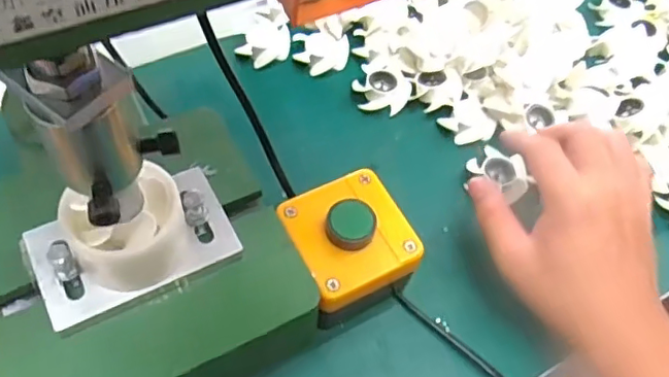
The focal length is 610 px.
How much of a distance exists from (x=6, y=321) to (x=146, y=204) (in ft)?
0.33

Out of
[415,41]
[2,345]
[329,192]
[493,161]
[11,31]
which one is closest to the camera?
[11,31]

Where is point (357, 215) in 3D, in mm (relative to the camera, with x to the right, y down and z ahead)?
(13, 16, 348)

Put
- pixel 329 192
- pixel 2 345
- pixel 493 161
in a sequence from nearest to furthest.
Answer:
pixel 2 345 < pixel 329 192 < pixel 493 161

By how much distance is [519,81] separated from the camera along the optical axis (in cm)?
46.7

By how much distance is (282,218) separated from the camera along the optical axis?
13.97 inches

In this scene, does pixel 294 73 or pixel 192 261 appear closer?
pixel 192 261

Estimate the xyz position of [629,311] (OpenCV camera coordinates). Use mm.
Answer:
(153, 64, 316)

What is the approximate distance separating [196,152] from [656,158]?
33.3 centimetres

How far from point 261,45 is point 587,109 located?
25.7cm

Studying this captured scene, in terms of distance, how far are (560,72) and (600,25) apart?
106 millimetres

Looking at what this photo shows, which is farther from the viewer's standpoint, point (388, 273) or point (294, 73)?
point (294, 73)

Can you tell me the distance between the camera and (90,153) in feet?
0.77

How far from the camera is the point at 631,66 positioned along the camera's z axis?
0.49 m

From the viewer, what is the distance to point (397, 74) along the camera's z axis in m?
0.47

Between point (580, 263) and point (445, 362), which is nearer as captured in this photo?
point (580, 263)

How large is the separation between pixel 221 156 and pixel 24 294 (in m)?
0.15

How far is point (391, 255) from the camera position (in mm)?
348

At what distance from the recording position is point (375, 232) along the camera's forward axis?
354 mm

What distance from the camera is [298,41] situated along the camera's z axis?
1.615ft

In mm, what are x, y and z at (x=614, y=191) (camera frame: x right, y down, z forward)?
(157, 1, 341)

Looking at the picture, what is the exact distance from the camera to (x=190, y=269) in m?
0.32

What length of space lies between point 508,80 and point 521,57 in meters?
0.03
